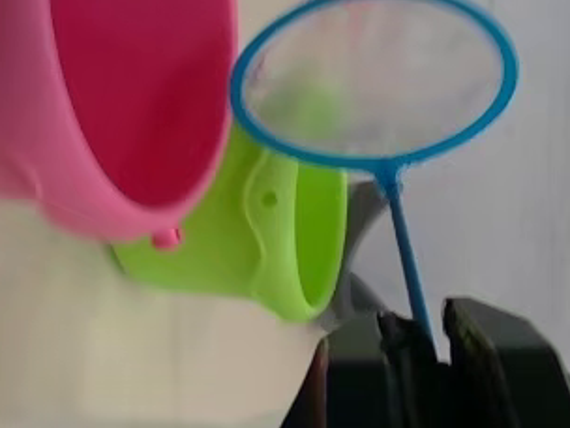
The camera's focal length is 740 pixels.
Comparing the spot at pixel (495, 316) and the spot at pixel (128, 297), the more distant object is the spot at pixel (128, 297).
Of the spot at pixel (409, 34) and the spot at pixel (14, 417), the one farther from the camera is the spot at pixel (14, 417).
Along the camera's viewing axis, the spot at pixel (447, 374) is 0.075 metres out.
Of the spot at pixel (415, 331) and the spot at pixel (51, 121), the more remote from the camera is the spot at pixel (51, 121).
